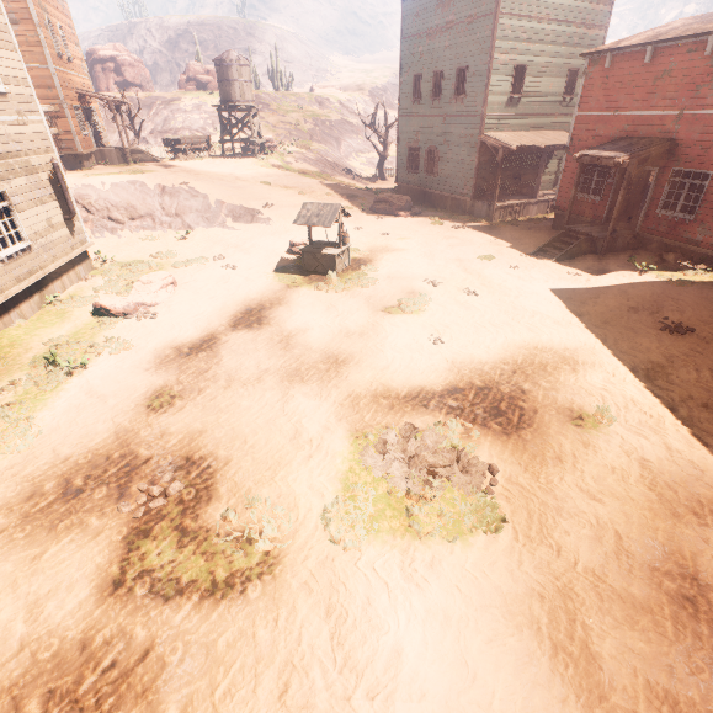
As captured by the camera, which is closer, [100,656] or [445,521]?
[100,656]

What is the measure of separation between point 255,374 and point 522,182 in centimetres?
2163

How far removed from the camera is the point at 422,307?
38.6 ft

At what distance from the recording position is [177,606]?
4.74m

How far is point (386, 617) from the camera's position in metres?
4.56

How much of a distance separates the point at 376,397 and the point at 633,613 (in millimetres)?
5014

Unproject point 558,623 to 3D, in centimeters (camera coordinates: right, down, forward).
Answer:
(231, 306, 446)

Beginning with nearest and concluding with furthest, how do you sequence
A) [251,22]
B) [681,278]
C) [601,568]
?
[601,568] < [681,278] < [251,22]

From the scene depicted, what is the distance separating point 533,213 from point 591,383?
17119 millimetres

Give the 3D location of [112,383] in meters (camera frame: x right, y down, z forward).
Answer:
(-5.39, 0.60, 8.80)

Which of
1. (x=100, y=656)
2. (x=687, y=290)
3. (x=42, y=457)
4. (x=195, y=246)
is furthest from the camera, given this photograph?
(x=195, y=246)

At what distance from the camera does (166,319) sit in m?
11.6

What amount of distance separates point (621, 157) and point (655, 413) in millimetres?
10431

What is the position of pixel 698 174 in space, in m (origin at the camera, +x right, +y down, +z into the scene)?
(11.72, -6.24, 13.32)

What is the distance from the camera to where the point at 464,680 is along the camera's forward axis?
404 cm

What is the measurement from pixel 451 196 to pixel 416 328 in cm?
1608

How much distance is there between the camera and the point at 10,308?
11.0 m

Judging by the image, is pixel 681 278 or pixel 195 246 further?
pixel 195 246

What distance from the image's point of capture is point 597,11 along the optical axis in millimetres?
20367

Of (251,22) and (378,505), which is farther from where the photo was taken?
(251,22)

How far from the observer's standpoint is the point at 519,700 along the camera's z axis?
3871mm

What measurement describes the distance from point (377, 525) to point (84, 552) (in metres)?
3.98

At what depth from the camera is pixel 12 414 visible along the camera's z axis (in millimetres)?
7650
